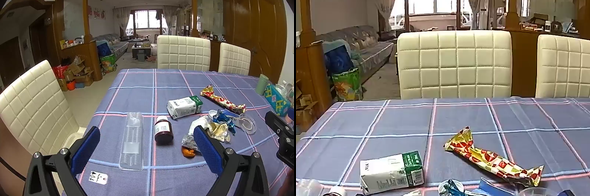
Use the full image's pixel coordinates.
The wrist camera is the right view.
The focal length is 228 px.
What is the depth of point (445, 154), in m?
0.449
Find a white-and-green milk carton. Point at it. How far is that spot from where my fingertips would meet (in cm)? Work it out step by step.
Where the fingertips would meet: at (464, 191), depth ≈ 12.9 cm
White-and-green milk carton: at (391, 172), depth ≈ 33.9 cm
Ahead = object depth - fingertip depth = 33.9 - 12.9 = 21.0 cm
Right of the fingertips ≈ -11.2 cm
Down from the fingertips ≈ 3.1 cm
Straight-line distance = √(ahead² + right² + down²) = √(21.0² + (-11.2)² + 3.1²) = 24.0 cm
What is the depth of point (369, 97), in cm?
284.9
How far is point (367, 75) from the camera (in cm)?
342.0
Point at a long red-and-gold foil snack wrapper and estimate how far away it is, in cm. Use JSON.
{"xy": [494, 163], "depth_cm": 40.7}
